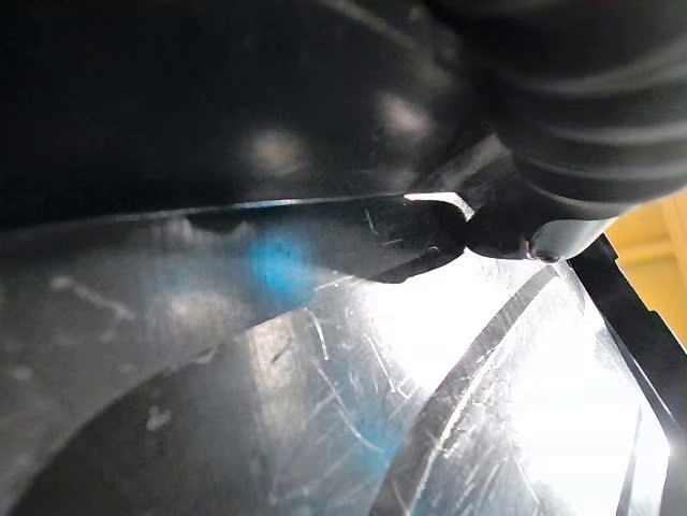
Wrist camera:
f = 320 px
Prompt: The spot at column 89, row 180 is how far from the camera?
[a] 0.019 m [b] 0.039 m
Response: b

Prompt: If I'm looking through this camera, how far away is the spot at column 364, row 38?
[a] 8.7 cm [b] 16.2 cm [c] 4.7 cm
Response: c

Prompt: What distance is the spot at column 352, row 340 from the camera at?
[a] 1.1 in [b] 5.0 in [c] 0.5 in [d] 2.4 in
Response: d

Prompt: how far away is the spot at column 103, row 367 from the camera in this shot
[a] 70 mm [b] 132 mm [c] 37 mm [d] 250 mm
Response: c

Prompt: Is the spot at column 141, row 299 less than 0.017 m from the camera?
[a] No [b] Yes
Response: a

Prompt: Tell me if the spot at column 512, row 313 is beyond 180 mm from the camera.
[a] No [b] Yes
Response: a

